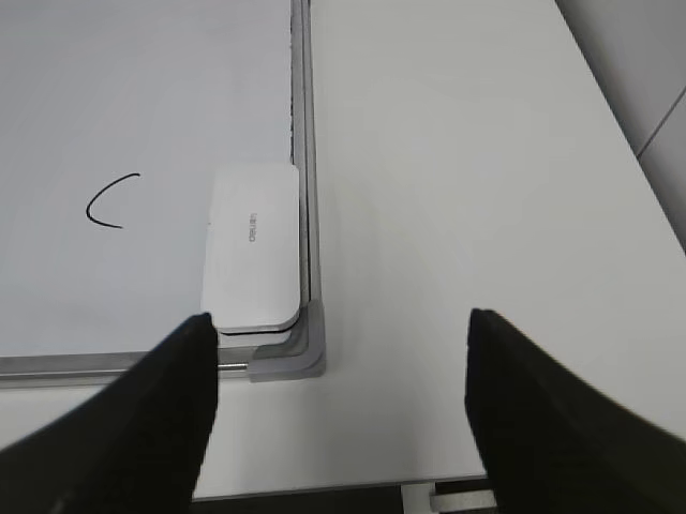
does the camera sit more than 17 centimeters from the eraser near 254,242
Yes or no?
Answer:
yes
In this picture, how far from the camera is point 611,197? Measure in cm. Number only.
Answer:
41.6
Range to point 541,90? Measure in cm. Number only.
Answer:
48.3
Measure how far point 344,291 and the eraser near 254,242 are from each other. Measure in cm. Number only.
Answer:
7.3
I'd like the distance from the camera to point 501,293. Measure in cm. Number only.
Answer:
36.8
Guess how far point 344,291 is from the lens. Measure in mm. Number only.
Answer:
368
